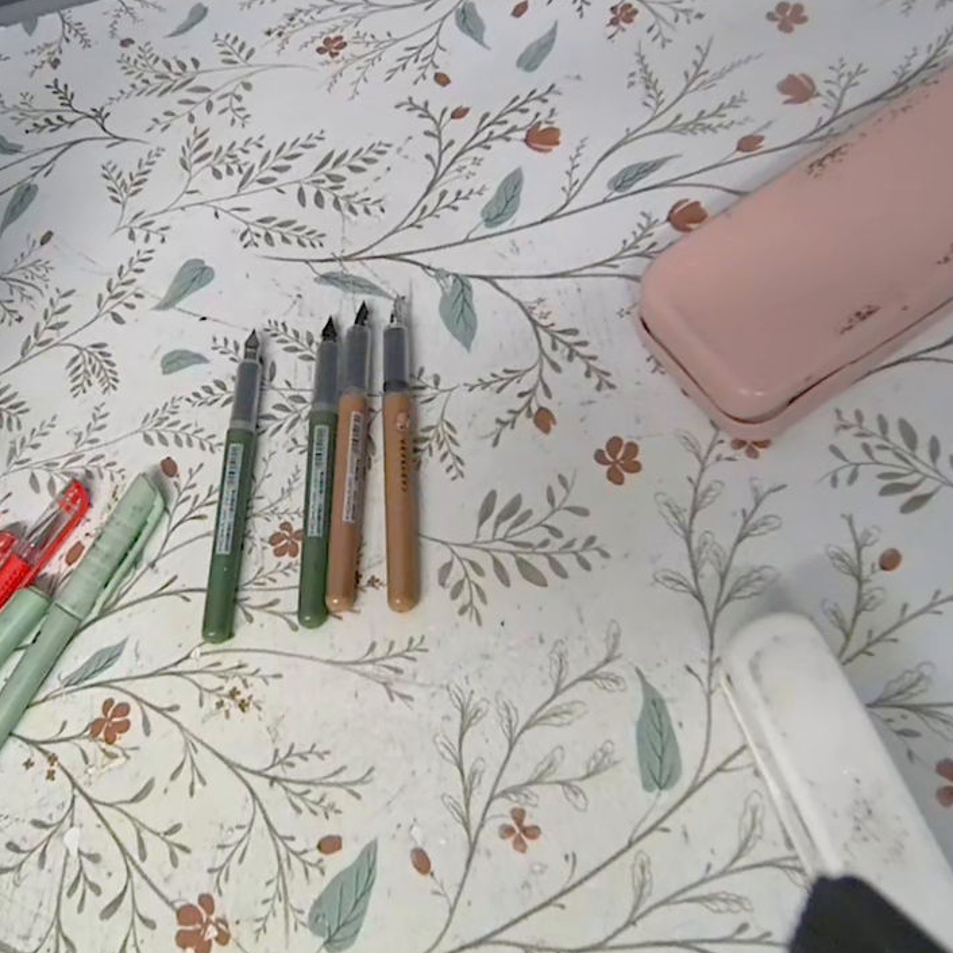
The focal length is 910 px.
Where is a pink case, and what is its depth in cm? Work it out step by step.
Position in the image: (894, 239)
Edge pixels: (831, 143), (944, 310)
Apparent size = √((944 − 831)² + (310 − 143)²) = 202 px
Real size ≈ 7.0 cm
Depth = focal length × real size ÷ apparent size = 910 × 7.0 ÷ 202 = 31.5 cm
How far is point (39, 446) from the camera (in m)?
0.40
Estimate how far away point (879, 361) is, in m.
0.31
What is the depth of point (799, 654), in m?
0.26
